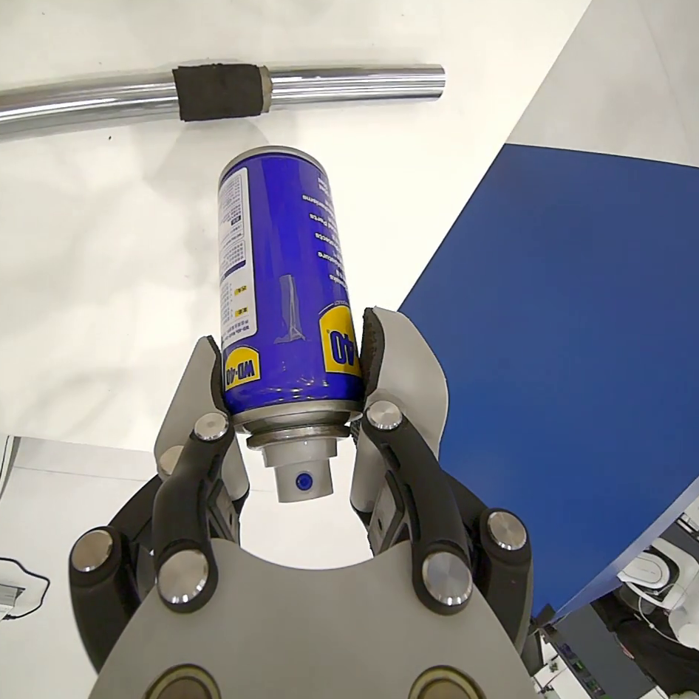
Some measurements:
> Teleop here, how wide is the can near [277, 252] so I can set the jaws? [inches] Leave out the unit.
1.6
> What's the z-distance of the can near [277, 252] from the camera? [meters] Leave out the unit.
0.111
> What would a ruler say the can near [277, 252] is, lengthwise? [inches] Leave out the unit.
4.7
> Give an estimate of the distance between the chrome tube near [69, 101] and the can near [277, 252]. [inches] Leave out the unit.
4.0
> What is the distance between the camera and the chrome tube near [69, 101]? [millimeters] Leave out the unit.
125
